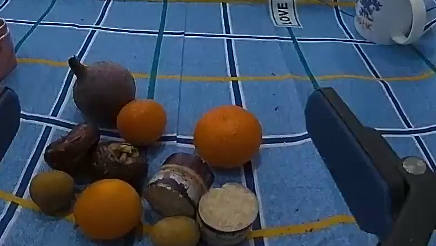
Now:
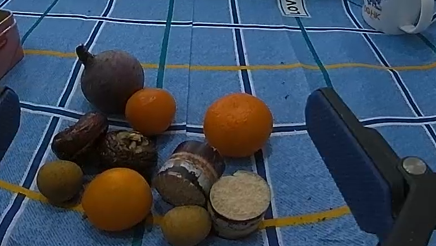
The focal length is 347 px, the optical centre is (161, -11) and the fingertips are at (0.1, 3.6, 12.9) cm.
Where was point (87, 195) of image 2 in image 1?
[79, 205]
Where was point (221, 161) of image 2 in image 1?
[211, 173]
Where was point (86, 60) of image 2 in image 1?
[78, 71]
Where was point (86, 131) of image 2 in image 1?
[77, 142]
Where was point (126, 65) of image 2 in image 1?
[117, 77]
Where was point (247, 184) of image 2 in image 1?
[235, 195]
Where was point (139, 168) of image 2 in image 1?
[130, 179]
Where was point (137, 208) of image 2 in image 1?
[128, 218]
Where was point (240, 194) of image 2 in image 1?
[228, 205]
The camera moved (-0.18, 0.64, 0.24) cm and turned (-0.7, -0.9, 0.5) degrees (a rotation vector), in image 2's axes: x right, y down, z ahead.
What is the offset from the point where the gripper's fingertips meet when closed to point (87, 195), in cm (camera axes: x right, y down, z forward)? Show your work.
In image 1: (79, 205)
Lens distortion: too large to triangulate
Estimated depth ≈ 16.2 cm
Right of the camera ≈ -4.0 cm
Down from the camera ≈ 11.2 cm
From the fingertips = (right, down, depth) − fingertips = (-4.0, 11.2, 16.2) − (0.1, 3.6, 12.9) = (-4.1, 7.6, 3.3) cm
Would the fingertips close on that exact spot? no
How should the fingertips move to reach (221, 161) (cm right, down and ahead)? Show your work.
In image 1: (211, 173)
Lens distortion: too large to triangulate
Estimated depth ≈ 18.6 cm
Right of the camera ≈ 3.6 cm
Down from the camera ≈ 10.2 cm
From the fingertips = (right, down, depth) − fingertips = (3.6, 10.2, 18.6) − (0.1, 3.6, 12.9) = (3.5, 6.6, 5.7) cm
Would the fingertips close on that exact spot? no
